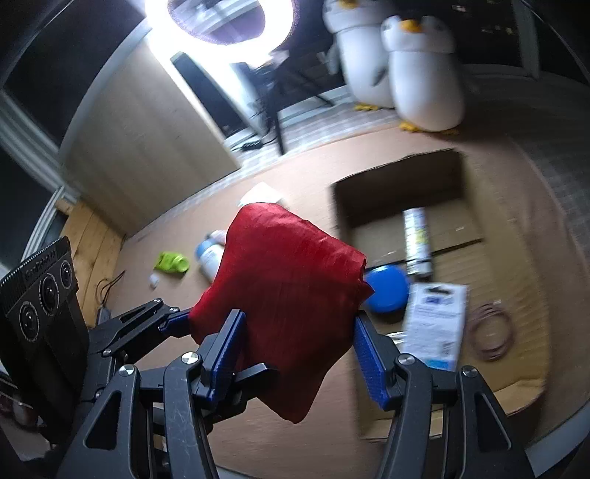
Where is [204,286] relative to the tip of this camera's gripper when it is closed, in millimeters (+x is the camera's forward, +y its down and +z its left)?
(234, 16, 156)

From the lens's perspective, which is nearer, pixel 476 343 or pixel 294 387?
pixel 294 387

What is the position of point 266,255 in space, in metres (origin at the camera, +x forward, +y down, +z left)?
(0.121, 0.000, 0.016)

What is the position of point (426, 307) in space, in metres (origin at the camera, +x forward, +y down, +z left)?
(0.188, 0.049, -0.125)

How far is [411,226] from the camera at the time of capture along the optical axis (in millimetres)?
228

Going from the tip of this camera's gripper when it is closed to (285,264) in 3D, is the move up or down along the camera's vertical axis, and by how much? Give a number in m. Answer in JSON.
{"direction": "up", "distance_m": 0.032}

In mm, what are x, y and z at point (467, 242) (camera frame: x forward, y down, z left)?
(198, -15, -188)

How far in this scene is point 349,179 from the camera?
9.41 inches

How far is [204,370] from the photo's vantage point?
0.229 ft

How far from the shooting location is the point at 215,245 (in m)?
0.362

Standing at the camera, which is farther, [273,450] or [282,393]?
[273,450]

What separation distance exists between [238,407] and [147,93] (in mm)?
571

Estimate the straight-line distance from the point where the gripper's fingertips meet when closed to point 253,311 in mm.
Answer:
27

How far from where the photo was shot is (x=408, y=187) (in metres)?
0.239

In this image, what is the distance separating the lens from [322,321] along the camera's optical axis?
11.0 centimetres

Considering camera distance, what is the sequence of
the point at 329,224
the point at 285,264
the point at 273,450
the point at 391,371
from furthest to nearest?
the point at 329,224 > the point at 273,450 > the point at 285,264 > the point at 391,371

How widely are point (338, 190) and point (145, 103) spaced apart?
0.478 m

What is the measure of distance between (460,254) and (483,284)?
0.142 ft

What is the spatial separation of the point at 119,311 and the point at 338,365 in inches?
25.03

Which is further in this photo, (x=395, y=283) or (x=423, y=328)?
(x=395, y=283)

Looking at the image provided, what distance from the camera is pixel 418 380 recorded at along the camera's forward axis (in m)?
0.061

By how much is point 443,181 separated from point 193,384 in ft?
0.988

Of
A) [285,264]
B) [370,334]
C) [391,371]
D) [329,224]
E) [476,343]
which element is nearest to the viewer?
[391,371]

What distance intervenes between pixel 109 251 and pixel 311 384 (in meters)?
0.903

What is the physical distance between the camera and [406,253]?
22.9 cm

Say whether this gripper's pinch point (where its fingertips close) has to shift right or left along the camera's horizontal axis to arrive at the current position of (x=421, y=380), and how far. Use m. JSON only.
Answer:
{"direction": "right", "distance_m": 0.042}

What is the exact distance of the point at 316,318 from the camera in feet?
0.363
